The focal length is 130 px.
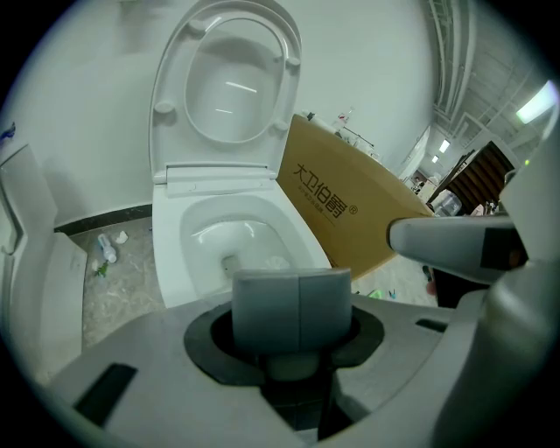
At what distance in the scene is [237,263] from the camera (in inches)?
19.61

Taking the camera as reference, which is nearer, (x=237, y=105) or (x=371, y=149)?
(x=237, y=105)

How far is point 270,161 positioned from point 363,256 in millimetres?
513

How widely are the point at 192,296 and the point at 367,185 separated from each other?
57.0 centimetres

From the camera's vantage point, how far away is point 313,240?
339 millimetres

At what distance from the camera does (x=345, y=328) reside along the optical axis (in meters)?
0.060

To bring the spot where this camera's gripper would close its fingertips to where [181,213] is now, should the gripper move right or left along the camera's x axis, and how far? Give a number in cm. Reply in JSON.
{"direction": "left", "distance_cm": 22.5}

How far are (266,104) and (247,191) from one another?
27.1 cm

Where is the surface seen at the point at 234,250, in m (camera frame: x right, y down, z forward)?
(-0.174, 0.103, 0.469)

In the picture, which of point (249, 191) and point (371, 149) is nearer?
point (249, 191)

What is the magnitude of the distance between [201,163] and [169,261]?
10.14 inches

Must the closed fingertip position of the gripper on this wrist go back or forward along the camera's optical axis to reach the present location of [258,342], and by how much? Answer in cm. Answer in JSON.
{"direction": "back", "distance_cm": 5.3}

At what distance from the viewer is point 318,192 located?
59.4cm

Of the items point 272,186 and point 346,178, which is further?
point 346,178

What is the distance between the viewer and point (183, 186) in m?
0.276

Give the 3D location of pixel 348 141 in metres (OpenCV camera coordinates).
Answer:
(0.330, -0.400, 0.546)

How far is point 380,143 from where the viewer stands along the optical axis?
1.275 metres

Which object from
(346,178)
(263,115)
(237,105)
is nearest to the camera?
(237,105)

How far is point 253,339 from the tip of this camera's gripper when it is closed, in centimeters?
5.9

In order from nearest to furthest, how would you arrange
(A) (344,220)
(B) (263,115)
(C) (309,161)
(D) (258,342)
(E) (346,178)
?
1. (D) (258,342)
2. (B) (263,115)
3. (E) (346,178)
4. (A) (344,220)
5. (C) (309,161)

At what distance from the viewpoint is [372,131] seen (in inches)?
40.24

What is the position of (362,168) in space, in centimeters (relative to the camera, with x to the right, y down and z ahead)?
(29.7, -19.9, 41.7)

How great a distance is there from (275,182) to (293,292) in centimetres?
44.3

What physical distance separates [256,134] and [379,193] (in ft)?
1.452

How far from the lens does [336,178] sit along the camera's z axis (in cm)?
50.8

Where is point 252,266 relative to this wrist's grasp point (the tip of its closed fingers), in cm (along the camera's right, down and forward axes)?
(-11.4, 10.8, 35.9)

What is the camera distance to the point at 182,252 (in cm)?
20.1
